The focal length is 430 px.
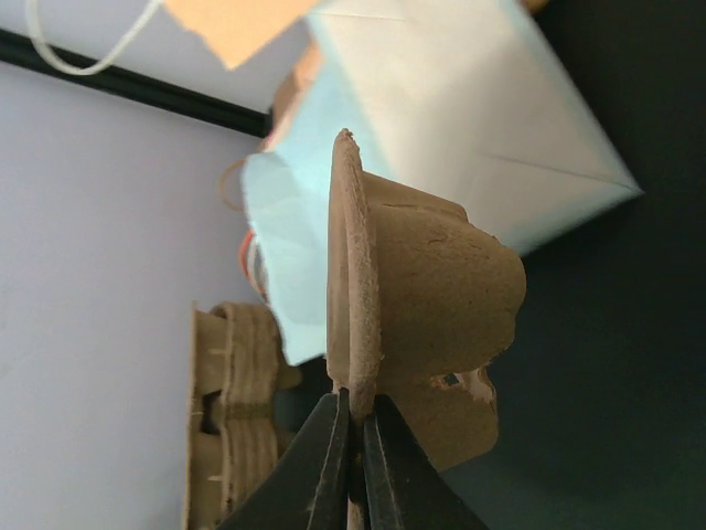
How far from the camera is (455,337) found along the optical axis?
0.359 ft

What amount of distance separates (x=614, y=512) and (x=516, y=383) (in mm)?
71

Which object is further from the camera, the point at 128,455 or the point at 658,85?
the point at 128,455

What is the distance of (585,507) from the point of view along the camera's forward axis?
20.0 centimetres

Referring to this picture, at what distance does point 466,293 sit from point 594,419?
14.2 cm

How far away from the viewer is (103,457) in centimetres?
49.7

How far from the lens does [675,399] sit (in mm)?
175

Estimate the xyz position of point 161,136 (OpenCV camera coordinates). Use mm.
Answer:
(-285, -194, 634)

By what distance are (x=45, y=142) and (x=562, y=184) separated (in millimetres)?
616

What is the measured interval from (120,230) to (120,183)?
0.067 meters

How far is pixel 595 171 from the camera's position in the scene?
200 millimetres

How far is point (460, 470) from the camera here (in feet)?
0.872

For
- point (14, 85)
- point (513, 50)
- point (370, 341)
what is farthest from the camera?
point (14, 85)

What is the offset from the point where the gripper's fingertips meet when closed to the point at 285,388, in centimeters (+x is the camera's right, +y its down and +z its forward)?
(-7.1, 8.8, 33.8)

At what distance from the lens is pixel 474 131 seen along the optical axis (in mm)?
226

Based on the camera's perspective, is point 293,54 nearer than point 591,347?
No

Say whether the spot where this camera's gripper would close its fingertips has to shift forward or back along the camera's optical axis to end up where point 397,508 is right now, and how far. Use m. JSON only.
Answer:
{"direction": "back", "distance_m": 0.043}

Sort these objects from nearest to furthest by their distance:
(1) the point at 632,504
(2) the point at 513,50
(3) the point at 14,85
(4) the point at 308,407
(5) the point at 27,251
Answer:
1. (1) the point at 632,504
2. (2) the point at 513,50
3. (4) the point at 308,407
4. (5) the point at 27,251
5. (3) the point at 14,85

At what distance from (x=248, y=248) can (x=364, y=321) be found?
445 mm

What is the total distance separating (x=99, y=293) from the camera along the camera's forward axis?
53.9cm

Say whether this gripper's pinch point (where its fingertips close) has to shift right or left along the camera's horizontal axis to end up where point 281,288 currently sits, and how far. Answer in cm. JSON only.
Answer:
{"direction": "left", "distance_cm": 6.0}

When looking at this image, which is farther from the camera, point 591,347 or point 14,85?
point 14,85

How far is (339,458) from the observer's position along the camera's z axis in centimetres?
6.8

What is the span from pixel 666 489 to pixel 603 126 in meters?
0.164

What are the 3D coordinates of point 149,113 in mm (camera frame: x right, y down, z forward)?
(-303, -228, 633)

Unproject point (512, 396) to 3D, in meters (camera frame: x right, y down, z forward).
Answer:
(0.088, 0.072, 0.241)

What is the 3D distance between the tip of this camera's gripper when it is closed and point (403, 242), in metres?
0.041
